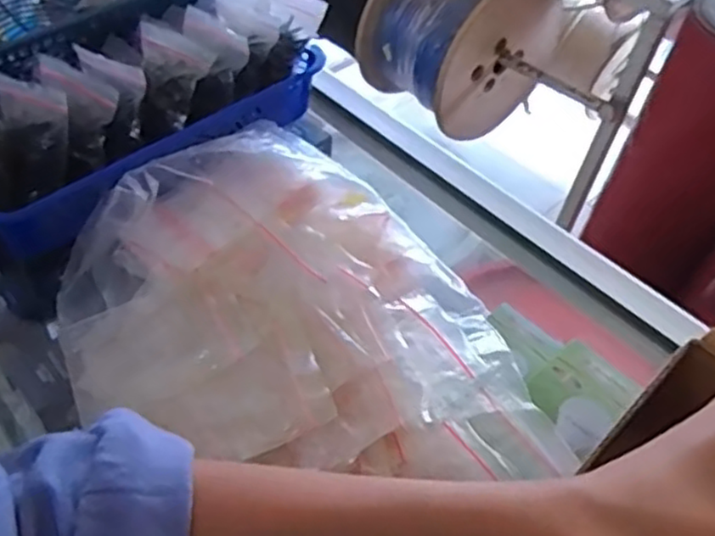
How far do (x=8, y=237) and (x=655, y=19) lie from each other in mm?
1086

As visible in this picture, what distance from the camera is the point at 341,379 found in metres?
0.344

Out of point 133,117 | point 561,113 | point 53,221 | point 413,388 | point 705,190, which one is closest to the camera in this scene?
point 413,388

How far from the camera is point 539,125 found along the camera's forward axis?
7.044 ft

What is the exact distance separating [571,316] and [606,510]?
0.677m

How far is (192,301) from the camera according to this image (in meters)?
0.384

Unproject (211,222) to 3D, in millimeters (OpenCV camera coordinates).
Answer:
(-93, -29, 426)

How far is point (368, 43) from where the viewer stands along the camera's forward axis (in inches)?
54.59

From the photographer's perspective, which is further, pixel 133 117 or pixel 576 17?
pixel 576 17

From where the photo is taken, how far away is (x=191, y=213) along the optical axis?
42.9 cm

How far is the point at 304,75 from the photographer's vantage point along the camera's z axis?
0.488 metres

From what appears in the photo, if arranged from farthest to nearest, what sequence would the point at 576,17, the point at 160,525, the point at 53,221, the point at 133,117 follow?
the point at 576,17
the point at 133,117
the point at 53,221
the point at 160,525

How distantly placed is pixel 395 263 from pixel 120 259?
0.166 meters

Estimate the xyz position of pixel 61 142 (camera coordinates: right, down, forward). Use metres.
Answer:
(-0.182, -0.077, 0.399)

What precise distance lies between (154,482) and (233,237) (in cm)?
20.1

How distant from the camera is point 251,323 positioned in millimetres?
369

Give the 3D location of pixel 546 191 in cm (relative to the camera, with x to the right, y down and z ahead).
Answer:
(60.8, -25.4, 231.5)

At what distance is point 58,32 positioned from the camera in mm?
448

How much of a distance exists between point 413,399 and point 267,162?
0.180 meters

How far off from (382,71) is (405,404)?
3.932ft

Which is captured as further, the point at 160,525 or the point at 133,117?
the point at 133,117

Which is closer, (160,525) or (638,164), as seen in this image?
(160,525)

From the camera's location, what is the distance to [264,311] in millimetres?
375
